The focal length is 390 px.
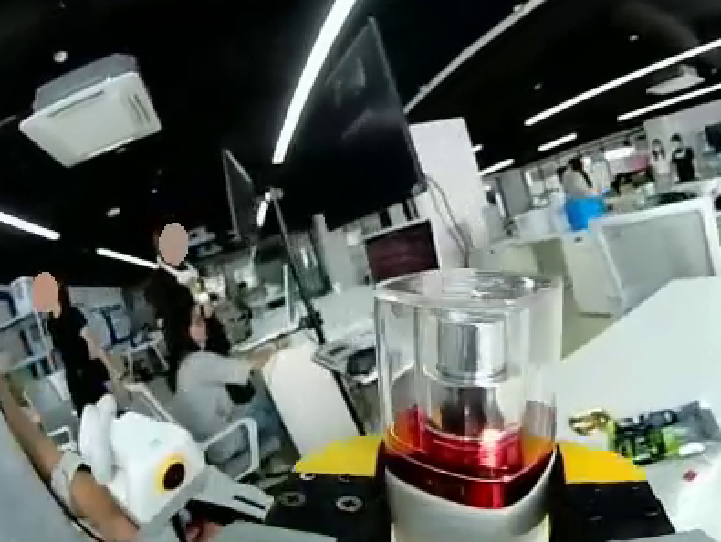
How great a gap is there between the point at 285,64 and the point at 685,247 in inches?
121.33

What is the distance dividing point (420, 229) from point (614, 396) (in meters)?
0.525

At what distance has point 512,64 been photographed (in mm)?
3641

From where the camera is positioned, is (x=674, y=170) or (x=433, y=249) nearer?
(x=433, y=249)

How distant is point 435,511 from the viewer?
7.9 centimetres

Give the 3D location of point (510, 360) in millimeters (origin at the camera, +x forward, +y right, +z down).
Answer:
(74, 30, 19)

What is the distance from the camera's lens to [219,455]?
1.517 m

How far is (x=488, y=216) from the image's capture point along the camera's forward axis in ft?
13.287

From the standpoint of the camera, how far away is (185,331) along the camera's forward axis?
1.665 m

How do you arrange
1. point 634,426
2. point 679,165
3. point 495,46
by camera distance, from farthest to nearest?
point 679,165
point 495,46
point 634,426

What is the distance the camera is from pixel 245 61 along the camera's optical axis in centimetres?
267.5

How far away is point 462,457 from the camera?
77 mm

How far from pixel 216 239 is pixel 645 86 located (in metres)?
6.436

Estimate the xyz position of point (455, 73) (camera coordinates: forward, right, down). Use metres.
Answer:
(3.808, 0.946, -2.205)

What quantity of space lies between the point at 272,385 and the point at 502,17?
3.251 m

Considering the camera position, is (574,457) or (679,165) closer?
(574,457)

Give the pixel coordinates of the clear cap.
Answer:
[470,347]

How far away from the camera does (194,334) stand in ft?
5.490
